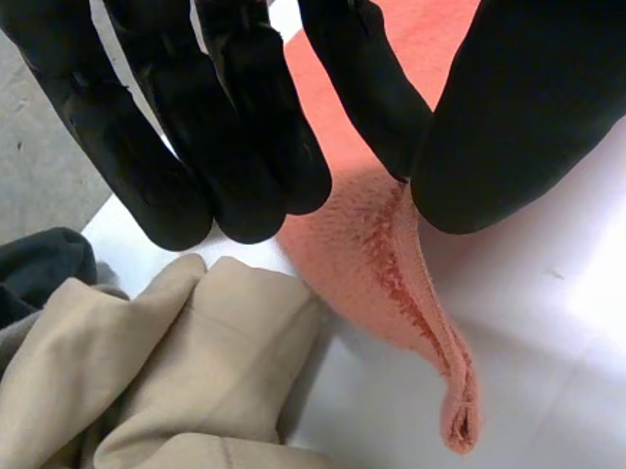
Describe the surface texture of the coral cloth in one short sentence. It has a fuzzy, looped texture.
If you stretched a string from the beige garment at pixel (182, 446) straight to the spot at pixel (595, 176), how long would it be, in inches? 6.6 inches
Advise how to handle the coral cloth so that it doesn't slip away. Pinch it firmly by the edge.
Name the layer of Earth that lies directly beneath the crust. The mantle
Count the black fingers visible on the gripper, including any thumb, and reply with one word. Five
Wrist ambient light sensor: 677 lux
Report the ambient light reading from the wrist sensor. 677 lux
